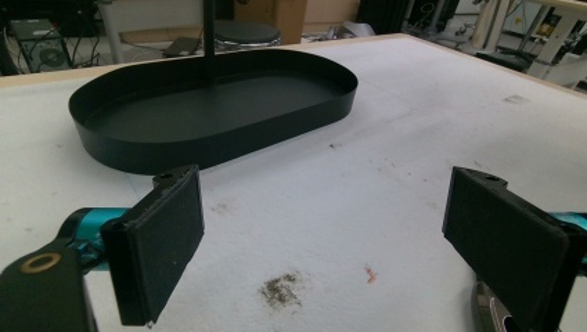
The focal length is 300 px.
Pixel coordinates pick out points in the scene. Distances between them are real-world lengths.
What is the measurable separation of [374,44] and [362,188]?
46.1cm

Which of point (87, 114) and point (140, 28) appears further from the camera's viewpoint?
point (140, 28)

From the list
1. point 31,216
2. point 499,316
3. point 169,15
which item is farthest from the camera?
point 169,15

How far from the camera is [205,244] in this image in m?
0.186

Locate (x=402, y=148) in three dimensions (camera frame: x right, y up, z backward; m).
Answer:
(0.109, 0.018, -0.303)

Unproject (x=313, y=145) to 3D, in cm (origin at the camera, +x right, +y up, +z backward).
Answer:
(1.9, 1.9, -28.8)

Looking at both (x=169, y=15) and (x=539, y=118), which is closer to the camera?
(x=539, y=118)

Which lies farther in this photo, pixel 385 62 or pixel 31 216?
pixel 385 62

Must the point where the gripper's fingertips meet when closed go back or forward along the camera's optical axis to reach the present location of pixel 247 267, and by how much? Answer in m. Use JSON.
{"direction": "forward", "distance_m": 0.064}

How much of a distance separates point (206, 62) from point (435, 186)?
27.6cm

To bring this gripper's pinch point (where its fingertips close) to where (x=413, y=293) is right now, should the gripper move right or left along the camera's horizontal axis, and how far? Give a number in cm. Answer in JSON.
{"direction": "right", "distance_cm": 6.1}

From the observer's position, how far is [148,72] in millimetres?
317

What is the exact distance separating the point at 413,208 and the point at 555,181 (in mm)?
169

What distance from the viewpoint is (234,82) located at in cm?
37.5

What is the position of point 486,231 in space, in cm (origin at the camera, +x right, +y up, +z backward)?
(5.0, -1.7, -7.8)

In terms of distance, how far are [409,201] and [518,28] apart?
11.790ft

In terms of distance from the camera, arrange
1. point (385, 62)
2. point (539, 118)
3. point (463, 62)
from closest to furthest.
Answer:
point (539, 118) < point (385, 62) < point (463, 62)

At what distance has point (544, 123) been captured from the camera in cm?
39.7

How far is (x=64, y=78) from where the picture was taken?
0.340 meters

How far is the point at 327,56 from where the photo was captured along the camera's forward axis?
51.2 cm

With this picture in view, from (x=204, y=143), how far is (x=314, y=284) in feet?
0.426

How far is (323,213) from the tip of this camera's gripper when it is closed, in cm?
10.9

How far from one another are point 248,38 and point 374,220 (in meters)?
1.088

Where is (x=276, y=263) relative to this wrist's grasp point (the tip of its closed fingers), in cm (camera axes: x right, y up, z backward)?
(-2.0, -5.1, -6.8)

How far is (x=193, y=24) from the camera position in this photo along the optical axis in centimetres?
215.0

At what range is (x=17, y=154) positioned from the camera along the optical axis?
23.0 centimetres

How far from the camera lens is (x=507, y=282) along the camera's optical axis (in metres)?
0.071
